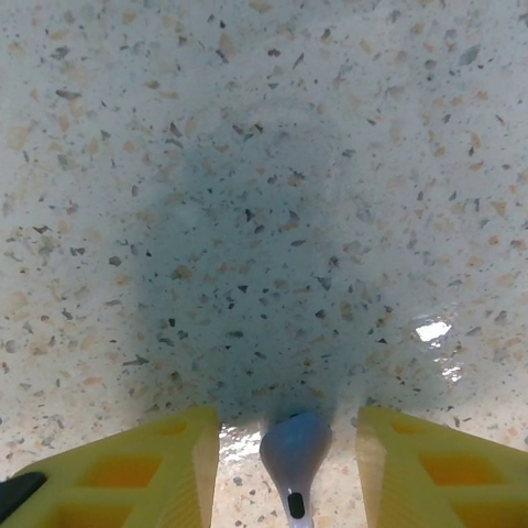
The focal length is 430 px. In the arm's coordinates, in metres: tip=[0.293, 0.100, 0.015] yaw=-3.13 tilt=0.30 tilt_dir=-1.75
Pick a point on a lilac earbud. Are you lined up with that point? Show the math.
Lilac earbud: at (294, 449)
Going straight down, the gripper lands at: (287, 428)
Gap right in the image ≈ 0.001 m
Gap up in the image ≈ -0.002 m
Image right, in the arm's axes = (cos(yaw), sin(yaw)) = (cos(-3.13), sin(-3.13)) = (-1.000, -0.012)
Image up, in the arm's axes = (-sin(yaw), cos(yaw)) = (0.012, -1.000)
Move = gap right × image right + gap up × image up = 0.001 × (-1.000, -0.012) + (-0.002) × (0.012, -1.000) = (-0.001, 0.002) m
Goal = tip + move = (0.293, 0.100) + (-0.001, 0.002) = (0.292, 0.102) m
Length of the move = √((-0.001)² + 0.002²) = 0.002 m
Lined up (within 0.02 m)? 0.002 < 0.02, so yes
